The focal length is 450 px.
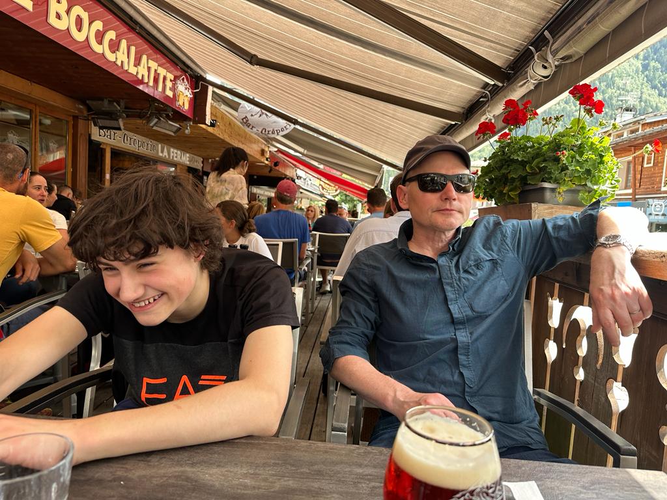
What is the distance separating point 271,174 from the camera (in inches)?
614

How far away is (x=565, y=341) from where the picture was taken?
1.93 metres

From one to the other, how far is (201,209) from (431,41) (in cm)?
241

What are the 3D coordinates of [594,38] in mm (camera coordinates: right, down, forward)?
(1348, -1096, 2307)

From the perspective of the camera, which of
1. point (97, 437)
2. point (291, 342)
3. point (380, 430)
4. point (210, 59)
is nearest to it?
point (97, 437)

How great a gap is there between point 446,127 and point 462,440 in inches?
222

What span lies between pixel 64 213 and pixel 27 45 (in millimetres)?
1980

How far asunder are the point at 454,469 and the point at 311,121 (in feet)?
26.6

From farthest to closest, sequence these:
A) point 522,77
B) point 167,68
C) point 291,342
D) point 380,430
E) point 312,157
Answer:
point 312,157, point 167,68, point 522,77, point 380,430, point 291,342

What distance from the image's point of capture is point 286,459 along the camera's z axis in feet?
2.65

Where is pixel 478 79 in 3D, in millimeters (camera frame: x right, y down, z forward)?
(1222, -1442, 3764)

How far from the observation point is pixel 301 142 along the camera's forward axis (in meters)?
12.4

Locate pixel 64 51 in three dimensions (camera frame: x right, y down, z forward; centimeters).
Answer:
(-233, -172, 386)

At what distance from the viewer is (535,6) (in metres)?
2.57

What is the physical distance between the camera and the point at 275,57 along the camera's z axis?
523 centimetres

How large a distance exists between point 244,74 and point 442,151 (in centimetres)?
539

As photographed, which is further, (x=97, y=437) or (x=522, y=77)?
(x=522, y=77)

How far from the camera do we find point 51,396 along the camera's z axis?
51.0 inches

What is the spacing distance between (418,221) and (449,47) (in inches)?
72.4

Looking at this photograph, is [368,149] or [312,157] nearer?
[368,149]

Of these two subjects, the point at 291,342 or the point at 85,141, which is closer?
the point at 291,342

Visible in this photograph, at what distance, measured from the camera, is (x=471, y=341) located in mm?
1599

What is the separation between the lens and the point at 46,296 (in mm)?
2285
